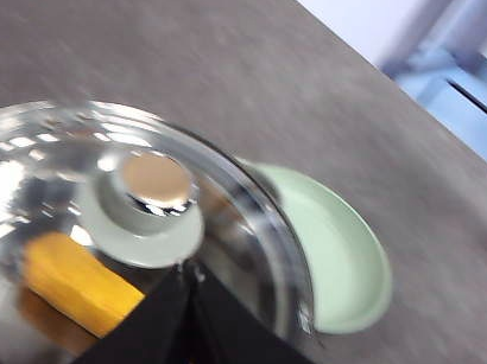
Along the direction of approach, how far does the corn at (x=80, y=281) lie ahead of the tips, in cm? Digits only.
15.0

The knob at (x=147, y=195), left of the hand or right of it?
left

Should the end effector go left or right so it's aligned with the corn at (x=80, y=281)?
left

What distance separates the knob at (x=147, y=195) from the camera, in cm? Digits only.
26.0

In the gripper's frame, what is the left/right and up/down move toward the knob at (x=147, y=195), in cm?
2.0 left, 3.1 down

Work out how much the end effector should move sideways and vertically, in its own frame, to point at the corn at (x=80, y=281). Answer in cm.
6.2 left, 9.6 down

